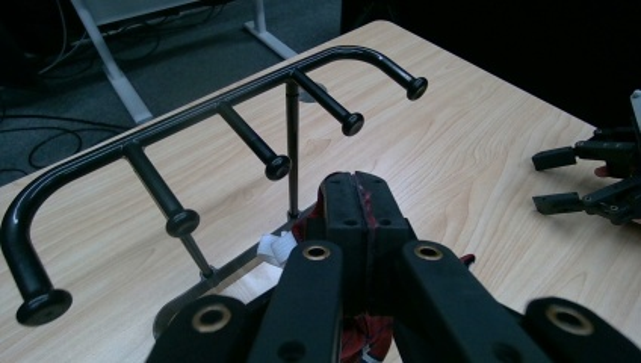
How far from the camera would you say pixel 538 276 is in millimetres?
309

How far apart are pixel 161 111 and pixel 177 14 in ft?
2.62

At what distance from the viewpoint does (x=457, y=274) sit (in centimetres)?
6.4

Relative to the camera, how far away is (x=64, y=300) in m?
0.10

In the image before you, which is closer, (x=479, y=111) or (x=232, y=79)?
(x=479, y=111)

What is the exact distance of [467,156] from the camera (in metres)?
0.40

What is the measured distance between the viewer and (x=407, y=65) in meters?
0.52

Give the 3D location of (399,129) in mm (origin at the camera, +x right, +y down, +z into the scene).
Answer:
(102, -68, 425)

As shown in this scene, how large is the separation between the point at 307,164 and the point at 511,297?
0.24 meters

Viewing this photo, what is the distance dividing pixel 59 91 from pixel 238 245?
62.07 inches

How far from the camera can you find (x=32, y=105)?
1346mm

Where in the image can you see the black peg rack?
(229, 99)

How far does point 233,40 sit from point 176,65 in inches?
13.36

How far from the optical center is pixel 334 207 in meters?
0.09

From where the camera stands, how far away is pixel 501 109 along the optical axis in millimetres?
458

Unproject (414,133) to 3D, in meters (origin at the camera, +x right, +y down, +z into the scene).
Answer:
(0.121, -0.062, 0.421)

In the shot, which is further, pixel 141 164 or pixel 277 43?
pixel 277 43

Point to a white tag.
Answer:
(275, 250)

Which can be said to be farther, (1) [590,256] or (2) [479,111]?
(2) [479,111]
